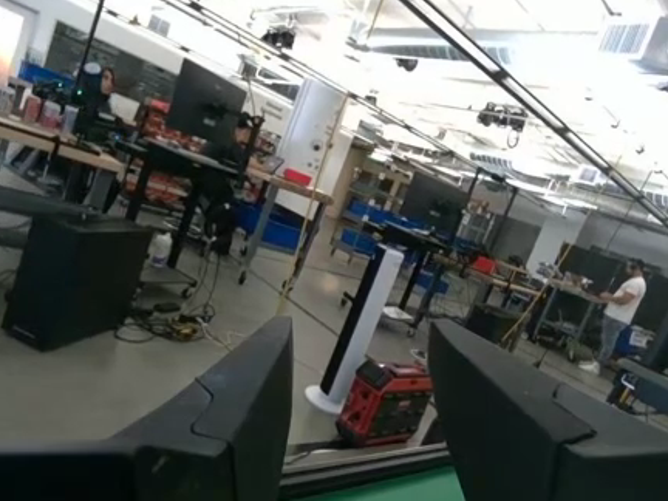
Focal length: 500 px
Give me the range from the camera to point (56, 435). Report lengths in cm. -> 146 centimetres
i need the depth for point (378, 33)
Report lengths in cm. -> 418 centimetres
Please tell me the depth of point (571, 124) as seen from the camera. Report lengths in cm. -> 441 centimetres
